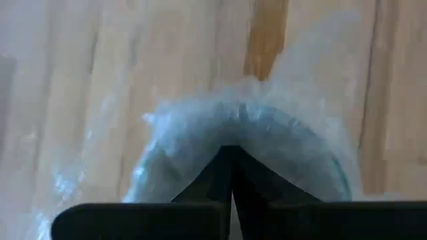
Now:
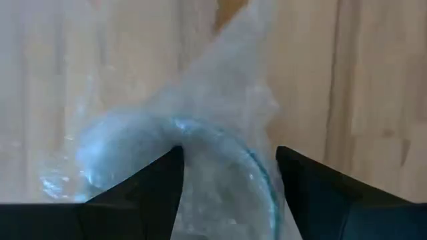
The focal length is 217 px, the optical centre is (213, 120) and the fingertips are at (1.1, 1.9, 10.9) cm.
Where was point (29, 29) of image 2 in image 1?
[63, 29]
